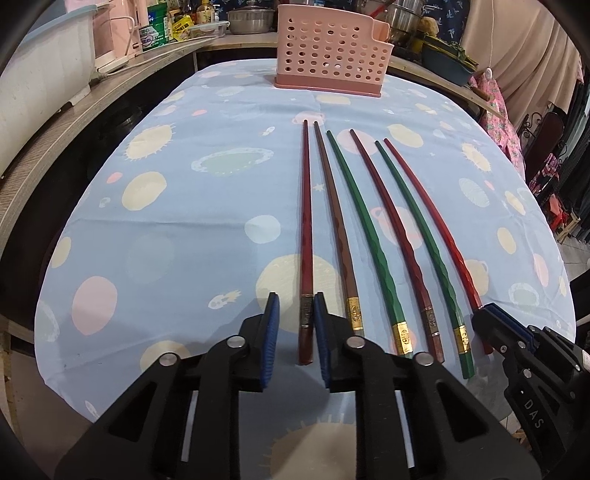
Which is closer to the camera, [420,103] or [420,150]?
[420,150]

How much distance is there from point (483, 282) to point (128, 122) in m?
0.676

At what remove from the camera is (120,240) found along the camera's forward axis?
140 mm

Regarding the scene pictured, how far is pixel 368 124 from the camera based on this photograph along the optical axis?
9.84 inches

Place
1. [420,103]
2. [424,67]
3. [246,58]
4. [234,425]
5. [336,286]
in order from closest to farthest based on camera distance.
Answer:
[234,425]
[336,286]
[420,103]
[246,58]
[424,67]

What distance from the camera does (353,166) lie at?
0.200m

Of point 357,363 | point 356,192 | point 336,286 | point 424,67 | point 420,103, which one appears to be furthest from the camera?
point 424,67

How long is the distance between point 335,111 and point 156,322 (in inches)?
11.74

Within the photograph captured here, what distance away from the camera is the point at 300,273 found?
140 mm

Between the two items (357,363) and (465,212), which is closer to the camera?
(357,363)

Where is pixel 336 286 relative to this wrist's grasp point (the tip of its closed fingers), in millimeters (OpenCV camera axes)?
(25, -6, 6)

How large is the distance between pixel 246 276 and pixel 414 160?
0.215m

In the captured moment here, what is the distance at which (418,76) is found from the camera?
0.483 m

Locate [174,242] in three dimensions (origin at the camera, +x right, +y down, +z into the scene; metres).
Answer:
(-0.085, 0.002, 0.144)

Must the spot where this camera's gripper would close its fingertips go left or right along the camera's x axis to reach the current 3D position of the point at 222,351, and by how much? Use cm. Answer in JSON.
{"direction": "left", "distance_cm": 2.6}

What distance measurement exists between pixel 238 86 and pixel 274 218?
11.28 inches

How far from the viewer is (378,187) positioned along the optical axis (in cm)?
18.5

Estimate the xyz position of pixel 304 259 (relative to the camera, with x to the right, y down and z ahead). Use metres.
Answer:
(0.005, 0.013, 0.144)

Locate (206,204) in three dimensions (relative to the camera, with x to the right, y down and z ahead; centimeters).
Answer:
(-6.8, -2.7, 16.3)

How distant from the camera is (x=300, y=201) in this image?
17.1 centimetres

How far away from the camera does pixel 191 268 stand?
5.32 inches

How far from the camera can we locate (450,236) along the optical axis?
164 mm

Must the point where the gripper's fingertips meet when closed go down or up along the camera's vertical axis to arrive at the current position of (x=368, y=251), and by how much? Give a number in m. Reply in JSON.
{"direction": "up", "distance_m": 0.027}

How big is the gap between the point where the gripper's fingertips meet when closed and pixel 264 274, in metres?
0.024

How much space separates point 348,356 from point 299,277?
0.071m

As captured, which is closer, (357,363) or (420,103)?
(357,363)

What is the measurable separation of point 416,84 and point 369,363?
26.71 inches
